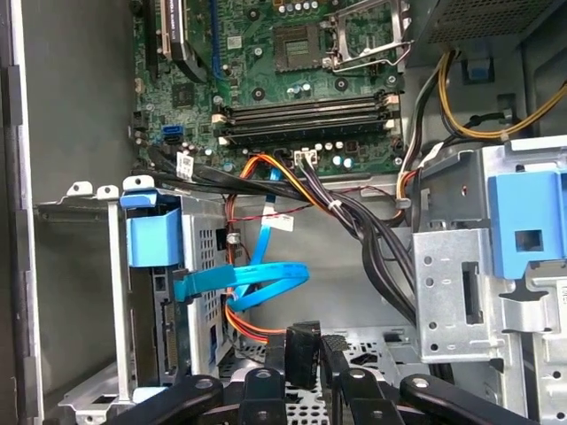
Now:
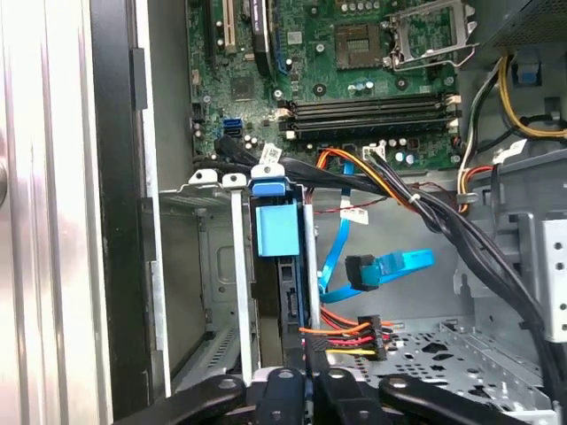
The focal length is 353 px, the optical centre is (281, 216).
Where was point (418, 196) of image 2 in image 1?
[339, 202]
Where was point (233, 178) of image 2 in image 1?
[107, 190]
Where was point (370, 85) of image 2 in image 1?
[307, 87]
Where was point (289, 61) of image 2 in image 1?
[225, 66]
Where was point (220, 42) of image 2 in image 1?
[159, 50]
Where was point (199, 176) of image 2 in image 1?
[76, 188]
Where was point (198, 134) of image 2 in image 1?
[139, 141]
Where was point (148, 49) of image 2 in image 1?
[23, 65]
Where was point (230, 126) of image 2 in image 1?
[170, 133]
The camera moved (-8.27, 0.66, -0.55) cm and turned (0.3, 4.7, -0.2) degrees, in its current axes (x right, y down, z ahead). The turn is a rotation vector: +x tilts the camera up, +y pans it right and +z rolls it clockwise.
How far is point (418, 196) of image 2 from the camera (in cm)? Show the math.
In image 1: (339, 202)
Lens distortion: small
Corrected for the turn = (339, 202) rotated by (-0.3, -4.7, 0.2) degrees = (310, 204)
Disparity in x = 310 − 418 = -108 px
Pixels from centre = 310 − 281 = 29 px
Depth = (focal length × move right − pixels from centre × move ahead) / disparity = (353 × (-8.27) − 29 × (-0.55)) / (-108) = (-2919.31 − (-15.95)) / (-108) = -2903.36 / (-108) = 26.9 cm
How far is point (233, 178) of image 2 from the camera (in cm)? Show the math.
In image 1: (107, 190)
Lens distortion: small
Corrected for the turn = (107, 190) rotated by (-0.3, -4.7, 0.2) degrees = (70, 190)
Disparity in x = 70 − 233 = -163 px
Pixels from centre = 70 − 281 = -211 px
Depth = (focal length × move right − pixels from centre × move ahead) / disparity = (353 × (-8.27) − (-211) × (-0.55)) / (-163) = (-2919.31 − 116.05) / (-163) = -3035.36 / (-163) = 18.6 cm
